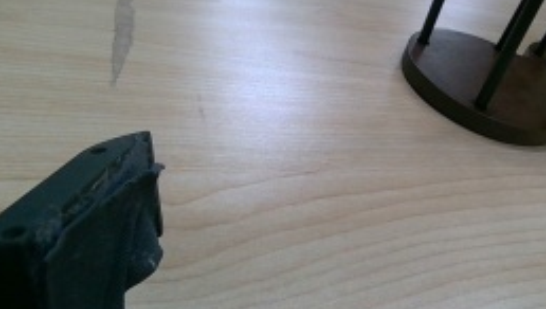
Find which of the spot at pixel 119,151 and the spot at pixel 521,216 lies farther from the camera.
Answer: spot at pixel 521,216
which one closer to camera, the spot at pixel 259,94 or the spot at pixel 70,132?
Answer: spot at pixel 70,132
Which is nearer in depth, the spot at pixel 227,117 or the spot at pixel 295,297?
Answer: spot at pixel 295,297
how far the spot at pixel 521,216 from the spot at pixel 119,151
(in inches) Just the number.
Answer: 6.9
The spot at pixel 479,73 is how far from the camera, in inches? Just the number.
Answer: 10.3
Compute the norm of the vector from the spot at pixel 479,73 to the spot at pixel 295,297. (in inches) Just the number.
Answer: 7.5
